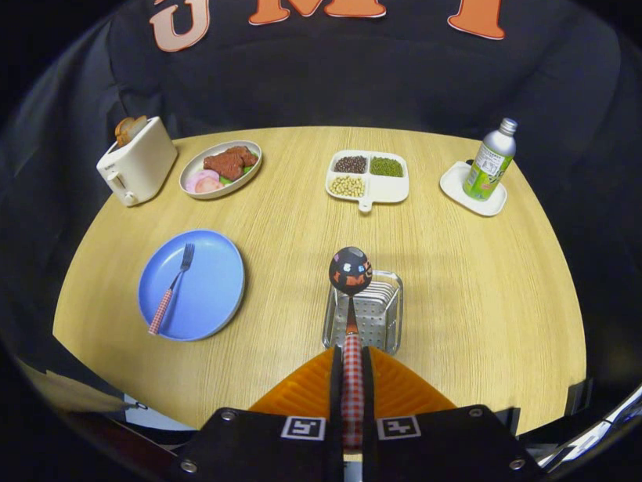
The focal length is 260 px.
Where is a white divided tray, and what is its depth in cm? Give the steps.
Location: (386, 190)
Edges: (326, 178), (408, 185)
Size in pixels = √((408 - 326)² + (185 - 178)²) = 82 px
Physical size ≈ 15.6 cm
Distance from the camera = focal length × physical size / size in pixels = 260 × 15.6 / 82 = 49.5 cm
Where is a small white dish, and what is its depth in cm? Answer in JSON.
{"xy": [452, 180], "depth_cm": 48.3}
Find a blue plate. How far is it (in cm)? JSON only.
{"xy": [205, 303], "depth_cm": 33.0}
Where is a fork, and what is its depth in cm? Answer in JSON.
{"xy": [187, 248], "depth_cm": 38.0}
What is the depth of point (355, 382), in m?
0.106
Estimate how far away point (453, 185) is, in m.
0.475
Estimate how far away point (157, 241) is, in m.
0.404
